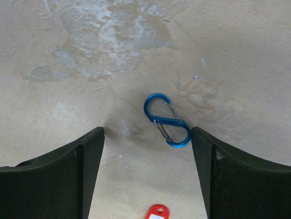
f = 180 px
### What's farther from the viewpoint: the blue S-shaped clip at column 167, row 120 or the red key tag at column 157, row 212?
red key tag

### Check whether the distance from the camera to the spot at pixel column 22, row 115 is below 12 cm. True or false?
False.

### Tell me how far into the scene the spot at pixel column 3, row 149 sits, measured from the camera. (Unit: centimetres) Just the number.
16.6

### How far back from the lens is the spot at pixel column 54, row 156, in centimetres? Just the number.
8.5

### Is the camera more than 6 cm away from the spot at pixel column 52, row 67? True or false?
True.

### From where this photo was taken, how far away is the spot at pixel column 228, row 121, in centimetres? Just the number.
14.9

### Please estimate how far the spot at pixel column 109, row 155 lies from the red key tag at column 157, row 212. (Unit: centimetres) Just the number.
7.7

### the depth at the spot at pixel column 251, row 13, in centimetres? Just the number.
12.5

